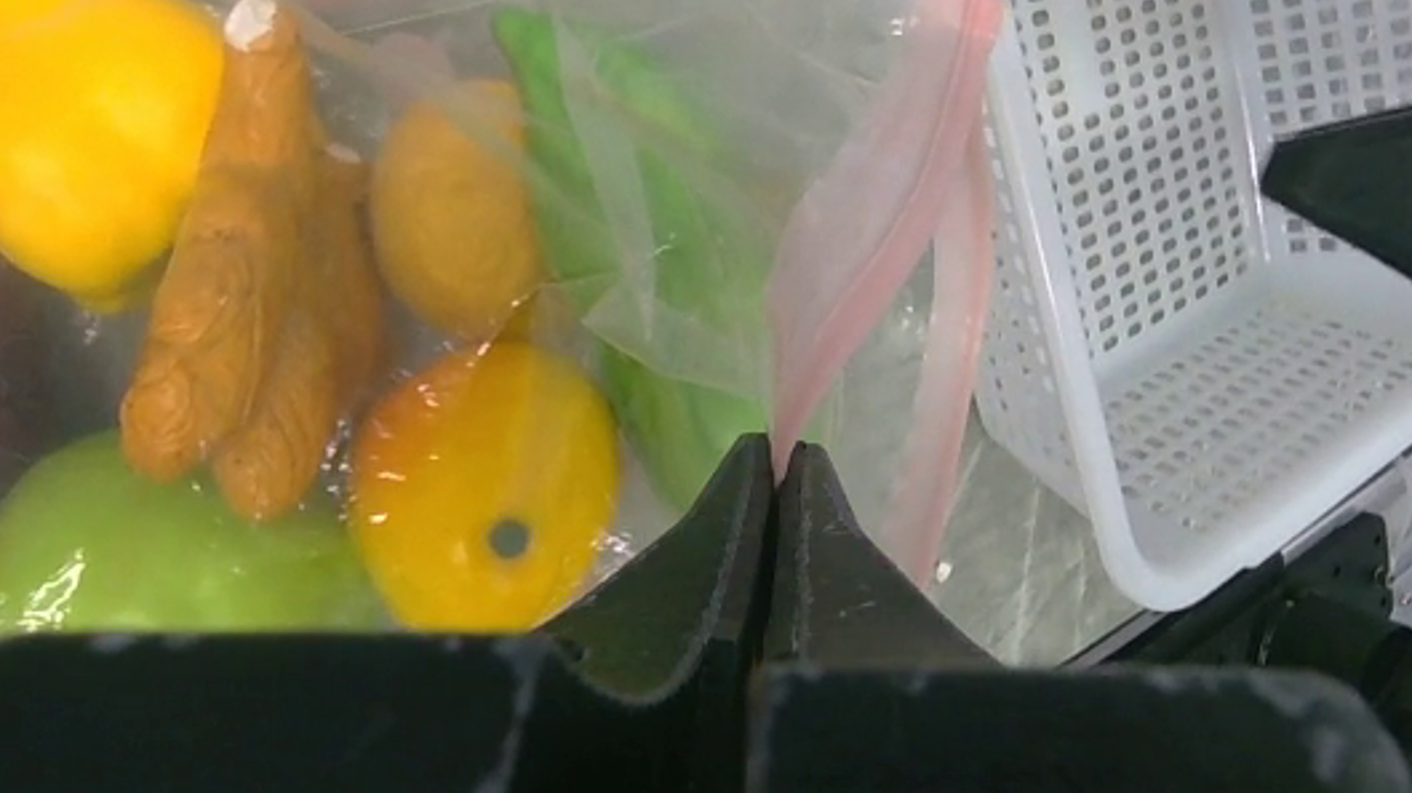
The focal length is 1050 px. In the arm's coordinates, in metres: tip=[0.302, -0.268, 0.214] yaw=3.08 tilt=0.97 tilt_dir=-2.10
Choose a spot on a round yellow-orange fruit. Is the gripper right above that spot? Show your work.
Round yellow-orange fruit: pixel (449, 206)
Spot straight below the gripper: (541, 392)
Offset right in the picture ≈ -0.016 m
Offset up in the picture ≈ 0.043 m
Picture right, in the arm's axes = (cos(yaw), sin(yaw)) = (cos(3.08), sin(3.08)) = (-0.998, 0.062)
Picture up, in the arm's axes = (-sin(yaw), cos(yaw)) = (-0.062, -0.998)
Move = offset right × picture right + offset up × picture up = -0.016 × (-0.998, 0.062) + 0.043 × (-0.062, -0.998) = (0.013, -0.044) m
Goal = tip + move = (0.302, -0.268) + (0.013, -0.044) = (0.315, -0.312) m
Distance to move = √(0.013² + (-0.044)²) = 0.046 m
Lined up (within 0.02 m)? 0.046 ≥ 0.02, so no
